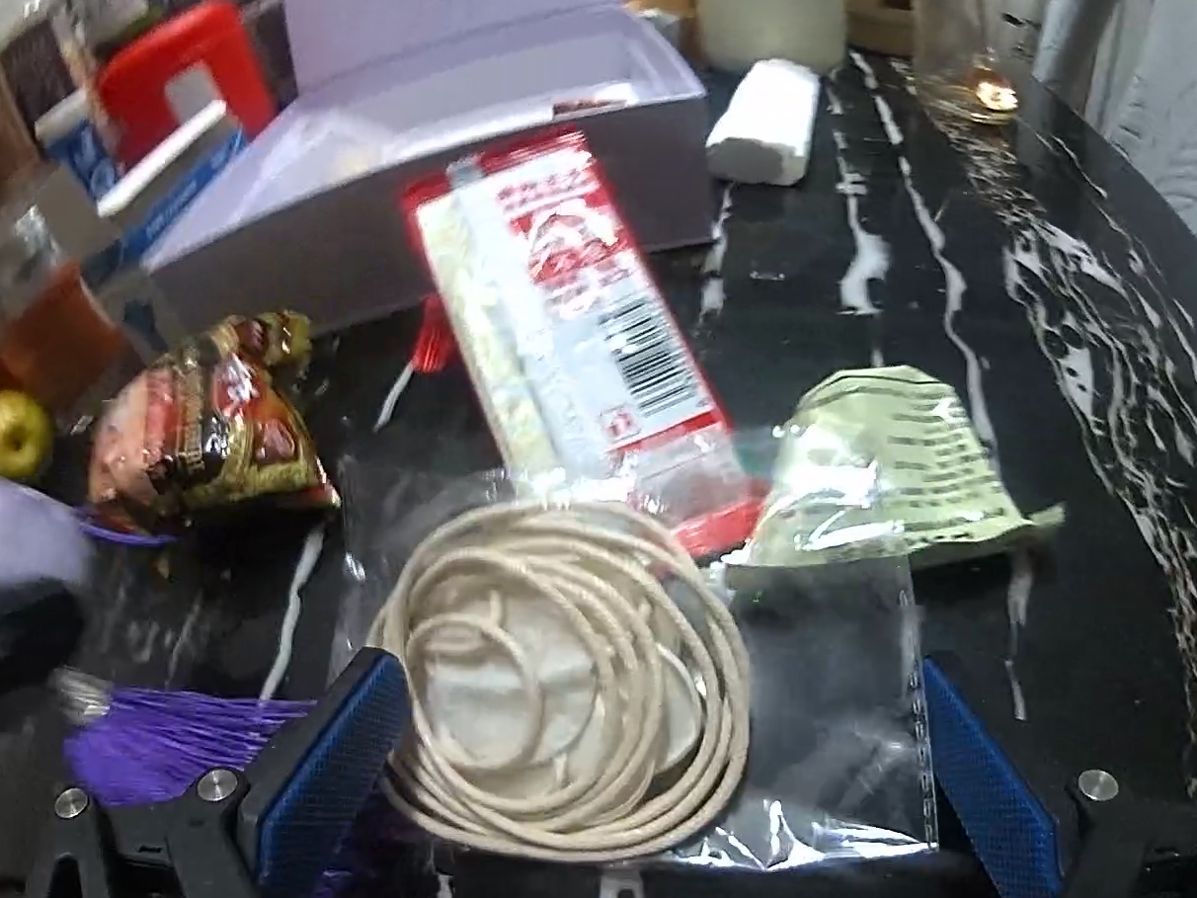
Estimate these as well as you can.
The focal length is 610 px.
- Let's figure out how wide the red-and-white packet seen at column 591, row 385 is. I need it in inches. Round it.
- About 2 inches across.
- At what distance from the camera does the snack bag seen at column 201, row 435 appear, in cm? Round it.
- 13 centimeters or so.
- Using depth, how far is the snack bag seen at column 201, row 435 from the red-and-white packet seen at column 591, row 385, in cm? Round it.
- Just about 11 centimeters.
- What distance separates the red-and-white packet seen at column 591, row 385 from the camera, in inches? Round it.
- About 6 inches.
